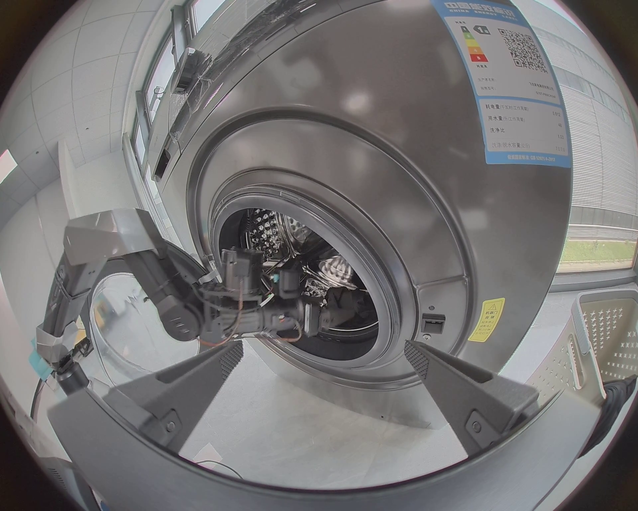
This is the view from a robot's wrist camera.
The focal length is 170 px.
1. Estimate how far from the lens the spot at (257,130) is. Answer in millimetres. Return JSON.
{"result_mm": 124}
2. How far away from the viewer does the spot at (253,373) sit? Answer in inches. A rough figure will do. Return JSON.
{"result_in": 25}
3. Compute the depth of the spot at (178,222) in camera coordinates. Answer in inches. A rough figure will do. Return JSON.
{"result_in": 12}
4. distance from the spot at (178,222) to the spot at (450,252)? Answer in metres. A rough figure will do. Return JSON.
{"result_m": 0.45}
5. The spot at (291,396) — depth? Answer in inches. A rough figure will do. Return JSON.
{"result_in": 20}
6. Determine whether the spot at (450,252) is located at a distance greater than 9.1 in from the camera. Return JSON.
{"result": false}
